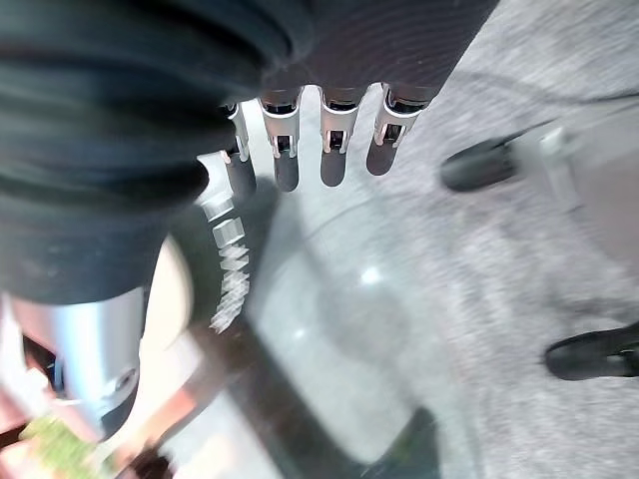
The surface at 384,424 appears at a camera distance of 78.1 cm.
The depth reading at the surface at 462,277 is 61.6 cm.
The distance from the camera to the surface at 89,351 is 6.0 cm.
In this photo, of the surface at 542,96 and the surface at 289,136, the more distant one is the surface at 542,96.
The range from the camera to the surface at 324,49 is 6.7 cm.
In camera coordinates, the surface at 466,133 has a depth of 55.2 cm.
